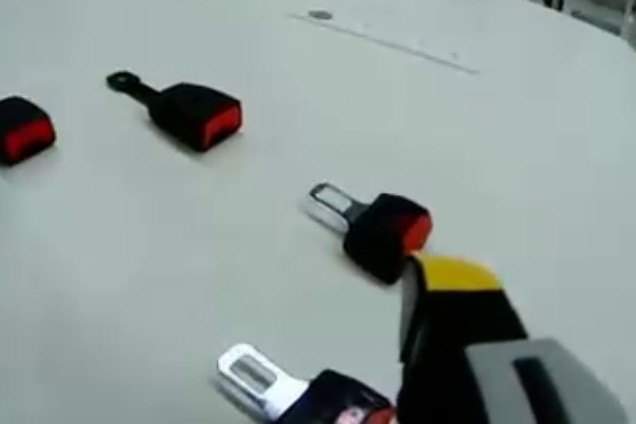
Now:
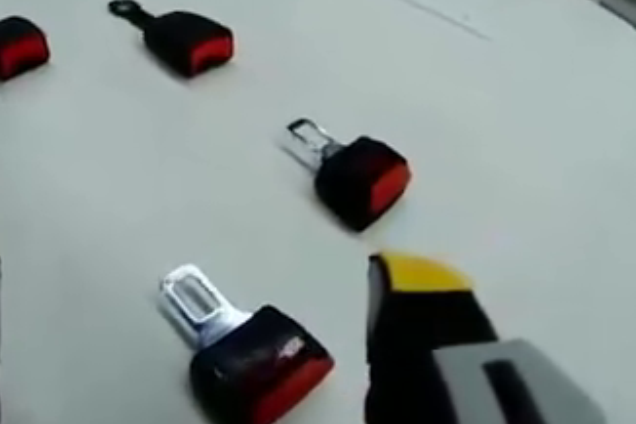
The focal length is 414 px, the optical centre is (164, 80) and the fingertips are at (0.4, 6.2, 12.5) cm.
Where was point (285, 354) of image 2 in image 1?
[352, 412]
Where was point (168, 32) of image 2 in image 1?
[175, 106]
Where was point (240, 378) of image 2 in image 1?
out of view
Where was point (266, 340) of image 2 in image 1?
[331, 403]
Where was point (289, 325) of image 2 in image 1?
[352, 384]
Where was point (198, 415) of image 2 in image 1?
out of view
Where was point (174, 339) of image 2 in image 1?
[239, 415]
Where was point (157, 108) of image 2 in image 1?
[172, 186]
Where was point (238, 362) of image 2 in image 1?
out of view
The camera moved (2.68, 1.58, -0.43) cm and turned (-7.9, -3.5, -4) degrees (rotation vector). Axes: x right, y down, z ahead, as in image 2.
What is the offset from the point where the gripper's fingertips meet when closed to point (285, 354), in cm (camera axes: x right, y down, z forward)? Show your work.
In image 1: (352, 412)
Lens distortion: too large to triangulate
Depth ≈ 13.3 cm
Right of the camera ≈ 4.8 cm
Down from the camera ≈ 10.9 cm
From the fingertips = (right, down, depth) - fingertips = (4.8, 10.9, 13.3) - (0.4, 6.2, 12.5) = (4.4, 4.7, 0.8) cm
Between the fingers? no
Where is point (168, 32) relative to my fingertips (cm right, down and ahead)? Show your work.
In image 1: (175, 106)
Lens distortion: small
Without the rotation = (175, 106) rotated by (7.9, 3.5, 4) degrees = (201, 50)
Shift in x = 201 - 168 = 33 px
Pixels from centre = 201 - 164 = 37 px
Depth = (focal length * move right - pixels from centre * move ahead) / shift = (414 * 2.68 - 37 * (-0.43)) / 33 = (1109.52 - (-15.91)) / 33 = 1125.43 / 33 = 34.1 cm
Right of the camera = (x - centre x) * depth / focal length = (168 - 164) * 34.1 / 414 = 0.3 cm
Down from the camera = (y - centre y) * depth / focal length = (32 - 80) * 34.1 / 414 = -4.0 cm
From the fingertips = (right, down, depth) - fingertips = (0.3, -4.0, 34.1) - (0.4, 6.2, 12.5) = (-0.1, -10.2, 21.6) cm
Between the fingers? no
